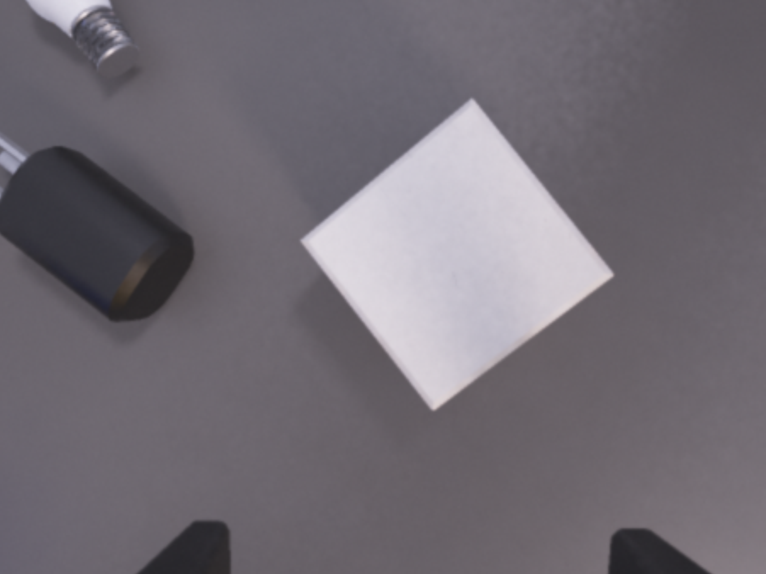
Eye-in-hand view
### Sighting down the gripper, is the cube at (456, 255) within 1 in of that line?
no

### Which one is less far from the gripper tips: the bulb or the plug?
the plug

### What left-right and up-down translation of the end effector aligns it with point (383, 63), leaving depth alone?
left 0.2 in, up 4.1 in

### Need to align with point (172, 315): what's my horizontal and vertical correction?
left 2.7 in, up 1.2 in

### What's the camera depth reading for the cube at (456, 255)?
roughly 6.2 in

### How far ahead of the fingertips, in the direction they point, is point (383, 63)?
roughly 3.6 in

